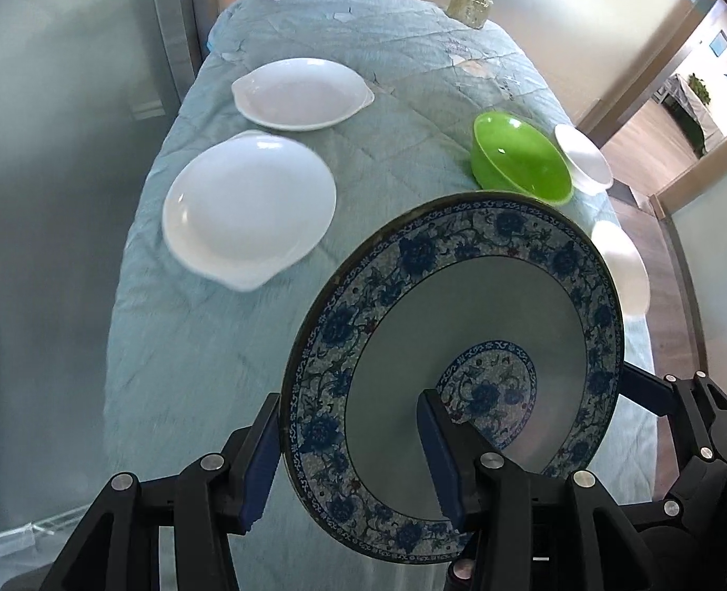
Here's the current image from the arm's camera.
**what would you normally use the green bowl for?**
it's normally used for holding or serving food.

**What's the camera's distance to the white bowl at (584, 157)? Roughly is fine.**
33 centimeters

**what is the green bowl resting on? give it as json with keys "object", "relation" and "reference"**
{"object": "green bowl", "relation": "on", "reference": "pale blue-green quilted cloth"}

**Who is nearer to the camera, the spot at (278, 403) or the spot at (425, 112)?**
the spot at (278, 403)

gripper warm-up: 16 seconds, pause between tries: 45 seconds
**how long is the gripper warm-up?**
the gripper warm-up is 16 seconds.

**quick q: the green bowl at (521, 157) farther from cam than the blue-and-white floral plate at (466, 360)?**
yep

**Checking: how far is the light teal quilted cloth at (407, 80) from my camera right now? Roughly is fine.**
36 centimeters

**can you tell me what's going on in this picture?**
a black gripper is by a blue-and-white floral plate, above a quilted cloth with white dishes and a green bowl on it.

